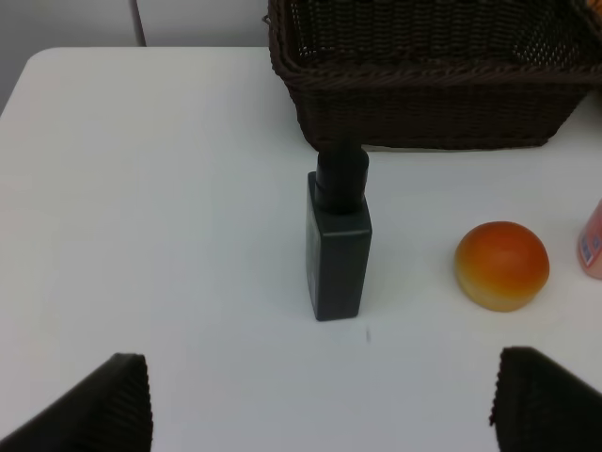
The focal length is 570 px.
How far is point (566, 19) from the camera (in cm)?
56.2
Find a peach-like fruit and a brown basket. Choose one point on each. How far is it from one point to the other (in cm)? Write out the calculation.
Peach-like fruit: at (503, 266), depth ≈ 41.0 cm
Brown basket: at (423, 104), depth ≈ 50.5 cm
Offset in the image plane ≈ 14.1 cm
Depth offset = 50.5 − 41.0 = 9.5 cm
Total distance = √(offset in the image plane² + depth offset²) = √(14.1² + 9.5²) = 17.0 cm
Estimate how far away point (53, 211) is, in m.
0.50
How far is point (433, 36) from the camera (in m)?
0.66
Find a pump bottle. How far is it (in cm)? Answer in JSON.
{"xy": [339, 245], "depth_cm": 34.7}
